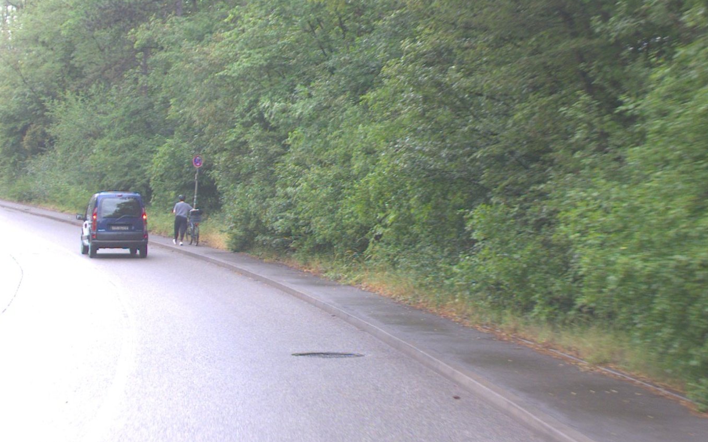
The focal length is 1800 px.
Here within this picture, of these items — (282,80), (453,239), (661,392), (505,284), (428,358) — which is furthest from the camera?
(282,80)

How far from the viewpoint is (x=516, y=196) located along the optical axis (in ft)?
80.8

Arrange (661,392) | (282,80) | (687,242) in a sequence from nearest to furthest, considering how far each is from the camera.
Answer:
(687,242) < (661,392) < (282,80)

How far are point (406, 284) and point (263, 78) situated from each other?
20179 millimetres

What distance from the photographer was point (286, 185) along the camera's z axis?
148 ft

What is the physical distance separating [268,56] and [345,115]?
7.32m

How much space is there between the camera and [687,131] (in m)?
14.4

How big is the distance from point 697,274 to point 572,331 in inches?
250

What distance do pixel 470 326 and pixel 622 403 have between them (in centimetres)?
974

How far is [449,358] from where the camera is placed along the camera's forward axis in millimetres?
18810

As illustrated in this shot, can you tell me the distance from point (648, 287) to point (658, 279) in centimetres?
77

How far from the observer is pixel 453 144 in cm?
2896

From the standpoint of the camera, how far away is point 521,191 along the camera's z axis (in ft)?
90.3

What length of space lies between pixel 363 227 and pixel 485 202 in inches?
324

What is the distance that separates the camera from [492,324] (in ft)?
77.5

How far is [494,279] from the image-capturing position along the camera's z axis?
77.6ft

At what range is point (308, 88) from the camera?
4755 cm

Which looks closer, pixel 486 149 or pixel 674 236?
pixel 674 236

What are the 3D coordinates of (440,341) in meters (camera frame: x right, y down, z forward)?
(1.01, 1.41, 21.14)

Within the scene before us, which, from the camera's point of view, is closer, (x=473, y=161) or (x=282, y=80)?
(x=473, y=161)

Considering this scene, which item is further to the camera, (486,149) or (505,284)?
(486,149)

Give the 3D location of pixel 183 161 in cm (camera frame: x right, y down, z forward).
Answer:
(-595, -208, 6274)

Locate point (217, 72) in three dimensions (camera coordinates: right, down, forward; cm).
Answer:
(-379, -411, 5002)
